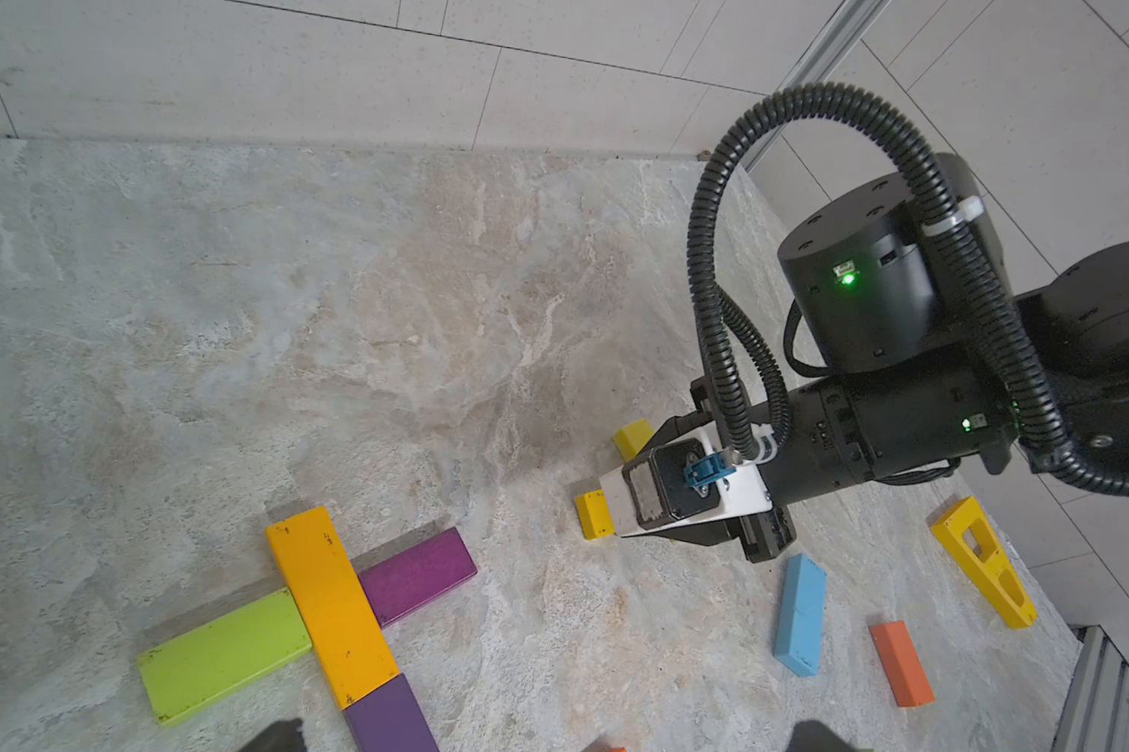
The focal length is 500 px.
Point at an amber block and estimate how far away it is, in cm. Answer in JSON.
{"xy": [332, 603], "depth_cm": 24.1}
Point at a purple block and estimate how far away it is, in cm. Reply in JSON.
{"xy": [417, 573], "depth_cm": 26.5}
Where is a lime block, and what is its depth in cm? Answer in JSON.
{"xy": [224, 654], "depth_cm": 21.5}
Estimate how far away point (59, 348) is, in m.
0.249
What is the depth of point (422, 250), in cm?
37.9
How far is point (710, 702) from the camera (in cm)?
32.5
